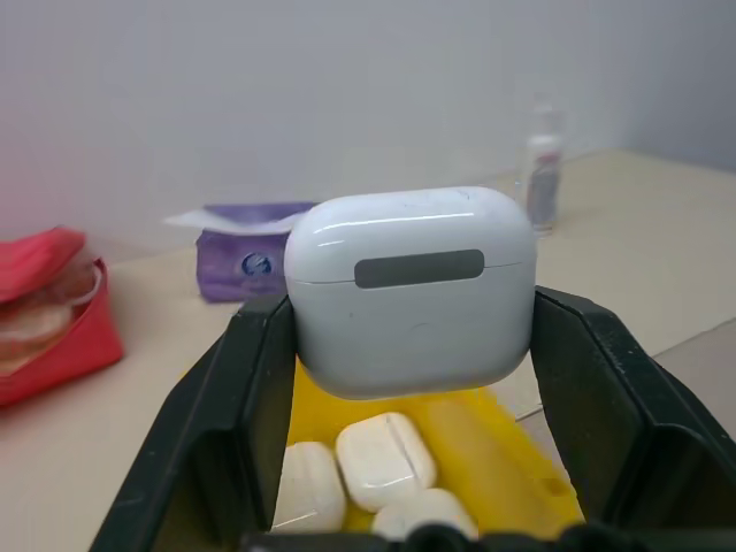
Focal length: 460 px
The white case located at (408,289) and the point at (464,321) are 1.3 centimetres apart.
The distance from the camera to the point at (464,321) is 8.7 centimetres.
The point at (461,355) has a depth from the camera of 8.9 centimetres.
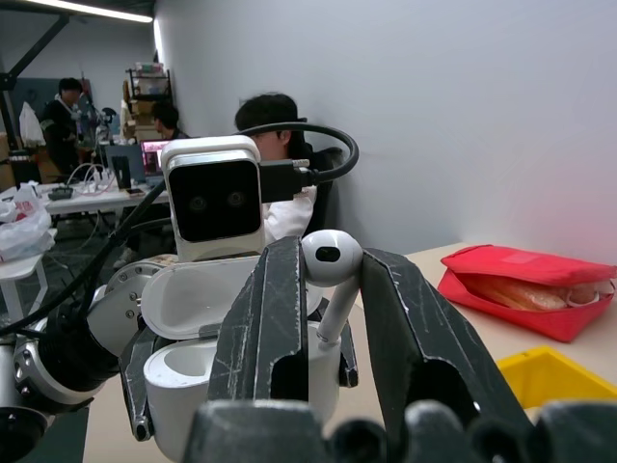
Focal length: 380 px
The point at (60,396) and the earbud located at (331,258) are 25.9 centimetres apart.
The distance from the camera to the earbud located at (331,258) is 9.6 centimetres.
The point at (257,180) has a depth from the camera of 16.2 centimetres.
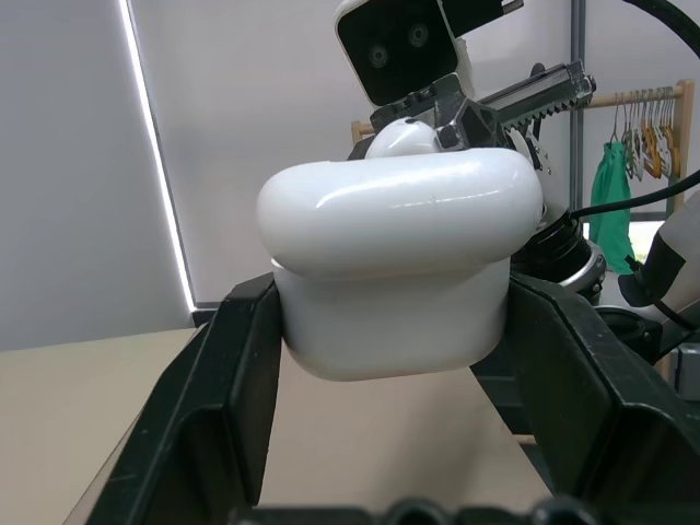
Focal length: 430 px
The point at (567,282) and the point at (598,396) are 26.7 centimetres apart.
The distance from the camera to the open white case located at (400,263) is 7.7 centimetres.
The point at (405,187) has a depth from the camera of 7.4 centimetres.
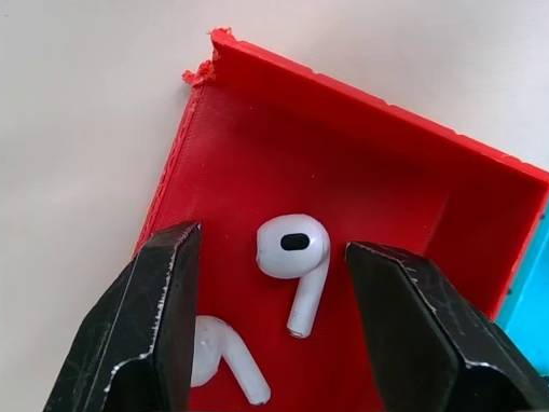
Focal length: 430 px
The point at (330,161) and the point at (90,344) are 7.1 centimetres apart.
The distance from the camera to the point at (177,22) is 10.7 centimetres.
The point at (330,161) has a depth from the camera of 10.8 centimetres.
